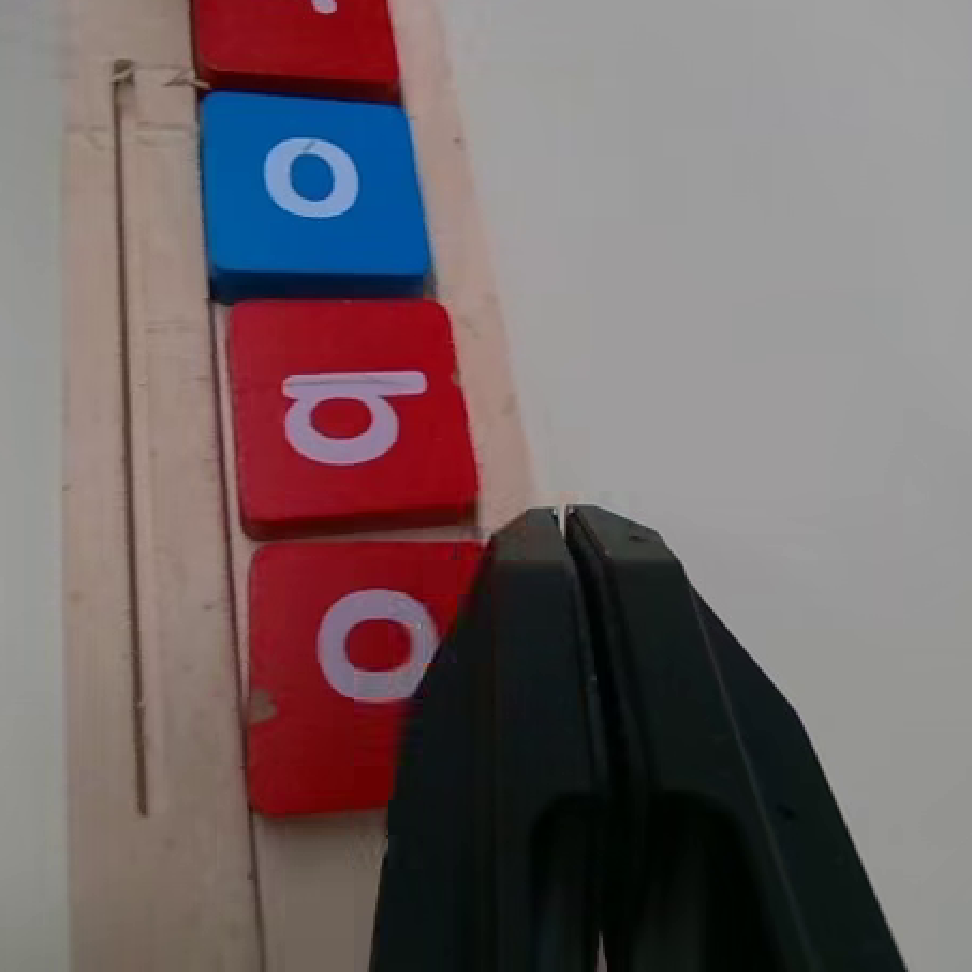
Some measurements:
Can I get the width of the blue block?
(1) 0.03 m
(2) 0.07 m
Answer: (1)
